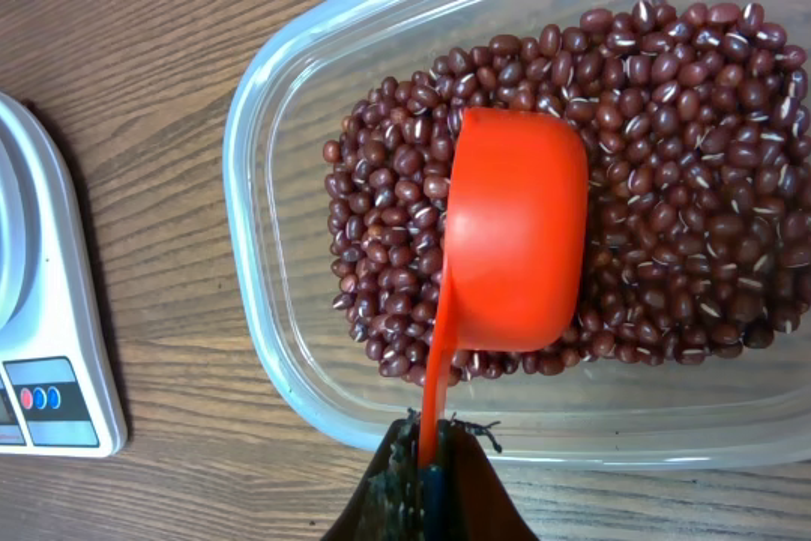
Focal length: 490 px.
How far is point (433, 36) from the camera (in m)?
0.185
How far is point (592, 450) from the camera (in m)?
0.178
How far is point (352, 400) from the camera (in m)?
0.218
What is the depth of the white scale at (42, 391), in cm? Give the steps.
Physical span ≈ 19.0 cm
Edges: (46, 134), (46, 454)
Span in pixels = 454 − 134 = 320 px
Distance = focal length × physical span / span in pixels = 490 × 19.0 / 320 = 29.1 cm
